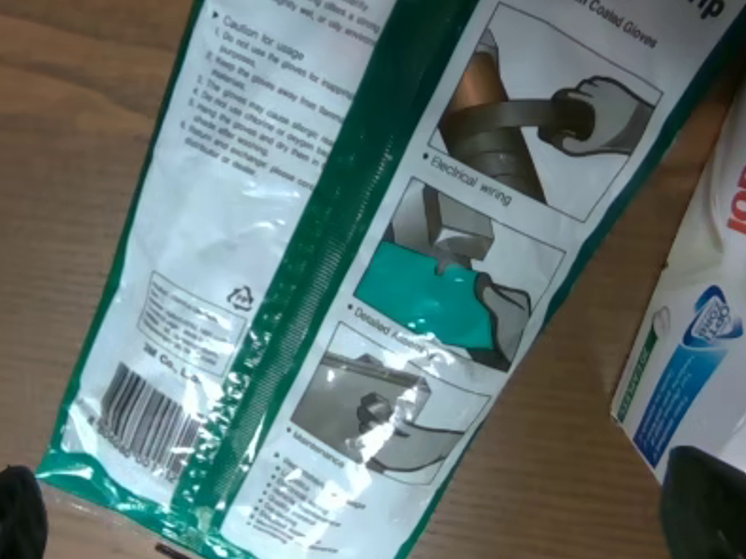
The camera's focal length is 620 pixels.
Q: In a y-up frame laid over the photo, is the y component of the offset vector from the packet at [354, 252] toward the barcode positive or negative?
A: negative
Q: With pixel rows counted downward from the top edge, which has the smaller row number, the barcode or the packet at [354, 252]?
A: the packet
Q: Moving sideways, through which edge could the barcode leave the frame only after the longer trip: right or left?
A: right
Q: Which direction, right or left, must x grow across the image so that the packet at [354, 252] gets a larger x than the barcode?
A: right
